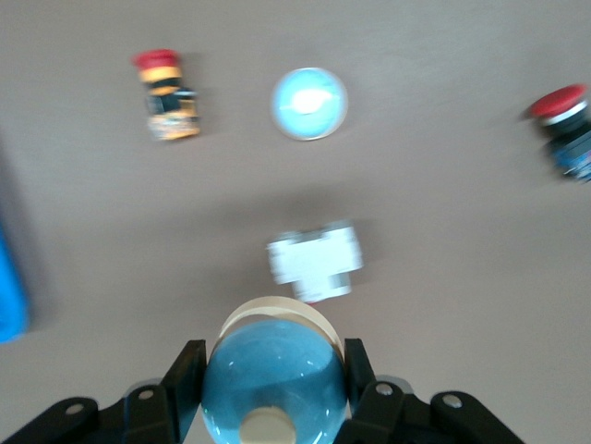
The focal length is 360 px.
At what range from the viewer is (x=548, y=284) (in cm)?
36.3

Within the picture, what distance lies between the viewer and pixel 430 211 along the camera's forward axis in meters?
0.35

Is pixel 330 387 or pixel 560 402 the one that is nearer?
pixel 330 387

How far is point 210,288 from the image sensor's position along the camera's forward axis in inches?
15.67

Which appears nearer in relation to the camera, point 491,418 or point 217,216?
point 491,418

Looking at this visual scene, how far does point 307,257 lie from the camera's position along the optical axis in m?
0.34

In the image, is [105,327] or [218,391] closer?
[218,391]

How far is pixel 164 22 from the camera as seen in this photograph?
333mm

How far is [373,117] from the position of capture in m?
0.34

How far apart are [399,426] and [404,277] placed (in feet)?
0.94

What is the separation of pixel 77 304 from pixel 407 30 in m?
0.46

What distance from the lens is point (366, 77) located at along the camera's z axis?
0.33 metres

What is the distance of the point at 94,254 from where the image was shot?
0.40 meters

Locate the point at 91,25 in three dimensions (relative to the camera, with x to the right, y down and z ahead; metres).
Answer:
(-0.197, -0.190, 0.339)

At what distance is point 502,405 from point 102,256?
0.48 meters

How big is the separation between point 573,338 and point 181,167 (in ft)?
1.47

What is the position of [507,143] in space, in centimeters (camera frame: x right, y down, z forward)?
(19.7, -7.5, 33.3)

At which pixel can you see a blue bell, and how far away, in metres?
(274, 375), 0.127 metres
